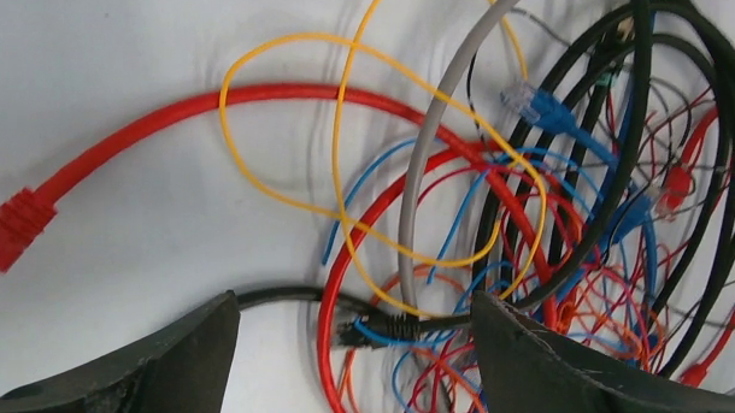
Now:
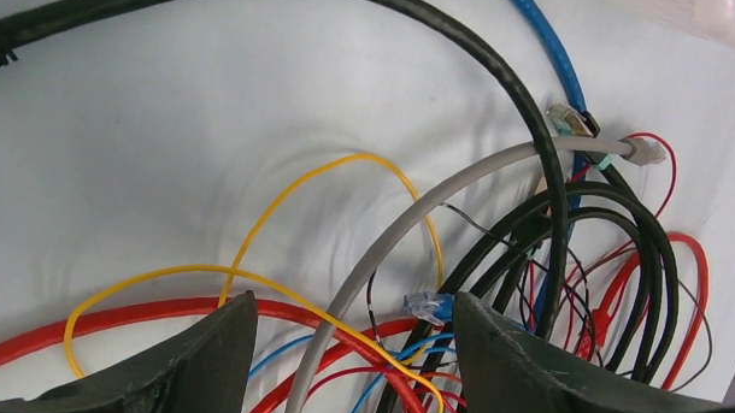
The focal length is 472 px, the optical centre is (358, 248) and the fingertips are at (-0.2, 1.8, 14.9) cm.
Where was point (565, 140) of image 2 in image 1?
out of view
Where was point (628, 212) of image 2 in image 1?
[703, 45]
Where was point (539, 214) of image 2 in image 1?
[615, 39]
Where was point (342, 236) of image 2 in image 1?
[437, 33]
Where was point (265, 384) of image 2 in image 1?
[378, 187]
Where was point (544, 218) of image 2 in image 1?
[619, 44]
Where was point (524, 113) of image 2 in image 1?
out of view
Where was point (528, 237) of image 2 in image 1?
[607, 58]
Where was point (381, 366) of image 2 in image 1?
[484, 166]
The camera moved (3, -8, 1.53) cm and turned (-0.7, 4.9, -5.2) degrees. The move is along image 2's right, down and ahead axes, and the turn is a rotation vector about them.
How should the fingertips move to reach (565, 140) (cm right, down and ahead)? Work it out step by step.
Match in image 1: out of view, so can't triangulate
Estimated depth: about 20.2 cm
Right of the camera = (x - centre x) * depth / focal length = (565 - 358) * 20.2 / 472 = 8.9 cm
Down from the camera = (y - centre y) * depth / focal length = (140 - 248) * 20.2 / 472 = -4.6 cm
From the fingertips = (right, down, depth) - fingertips = (8.9, -4.6, 20.2) - (-0.2, 1.8, 14.9) = (9.1, -6.4, 5.3) cm
Between the fingers? no
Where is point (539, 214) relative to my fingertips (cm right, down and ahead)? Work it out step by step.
Match in image 1: (615, 39)
Lens distortion: small
Corrected for the turn = (615, 39) rotated by (0.7, -4.9, 5.2) degrees = (583, 63)
Parallax in y = 63 - 214 = -151 px
Pixels from centre = 63 - 248 = -185 px
Depth = (focal length * move down - pixels from centre * move ahead) / parallax = (472 * (-8) - (-185) * 1.53) / (-151) = (-3776 - (-283.05)) / (-151) = -3492.95 / (-151) = 23.1 cm
Right of the camera = (x - centre x) * depth / focal length = (539 - 358) * 23.1 / 472 = 8.9 cm
Down from the camera = (y - centre y) * depth / focal length = (214 - 248) * 23.1 / 472 = -1.7 cm
From the fingertips = (right, down, depth) - fingertips = (8.9, -1.7, 23.1) - (-0.2, 1.8, 14.9) = (9.1, -3.5, 8.2) cm
Between the fingers? no
